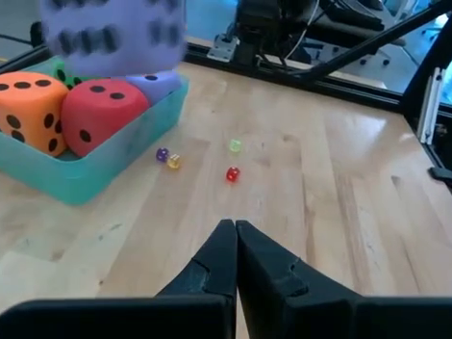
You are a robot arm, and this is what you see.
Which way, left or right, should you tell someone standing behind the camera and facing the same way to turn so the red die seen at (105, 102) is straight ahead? left
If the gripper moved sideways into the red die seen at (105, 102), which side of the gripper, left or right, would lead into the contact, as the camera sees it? left
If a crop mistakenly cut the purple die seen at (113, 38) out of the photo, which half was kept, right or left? right
